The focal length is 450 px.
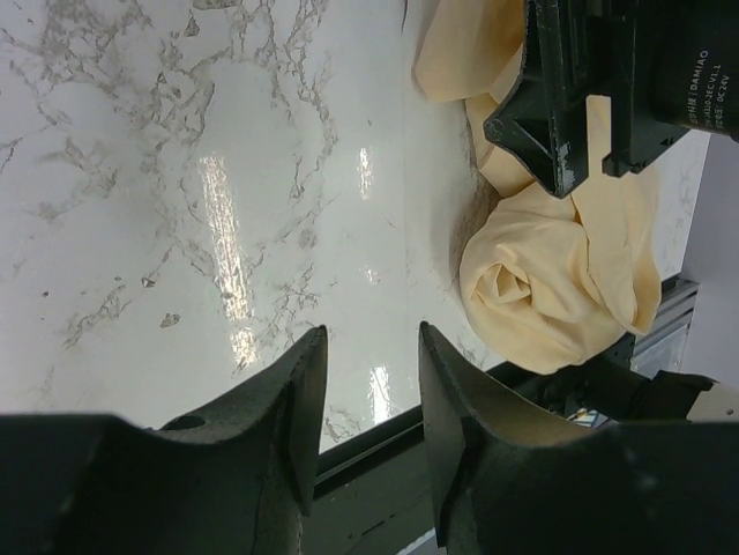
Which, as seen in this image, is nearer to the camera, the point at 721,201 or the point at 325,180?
the point at 325,180

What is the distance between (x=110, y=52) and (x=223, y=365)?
17.4 centimetres

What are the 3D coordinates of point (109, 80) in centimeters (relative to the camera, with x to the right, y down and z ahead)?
(-12.2, -9.0, 20.4)

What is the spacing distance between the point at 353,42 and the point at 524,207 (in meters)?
0.158

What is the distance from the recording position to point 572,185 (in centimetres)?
22.8

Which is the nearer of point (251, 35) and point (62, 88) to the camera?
point (62, 88)

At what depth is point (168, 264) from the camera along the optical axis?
241mm

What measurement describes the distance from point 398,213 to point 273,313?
11.2 cm

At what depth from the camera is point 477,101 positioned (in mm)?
316

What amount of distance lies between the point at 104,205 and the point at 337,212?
13.1cm

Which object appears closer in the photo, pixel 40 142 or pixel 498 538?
pixel 498 538

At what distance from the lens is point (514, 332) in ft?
1.462

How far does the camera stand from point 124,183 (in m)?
0.219

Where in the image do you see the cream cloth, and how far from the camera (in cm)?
(554, 289), 35.8 cm

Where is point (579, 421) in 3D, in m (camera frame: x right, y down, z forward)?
(0.262, 0.184, 0.581)

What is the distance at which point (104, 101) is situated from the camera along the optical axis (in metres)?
0.205

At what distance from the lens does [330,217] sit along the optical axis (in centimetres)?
29.1

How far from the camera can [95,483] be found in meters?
0.032
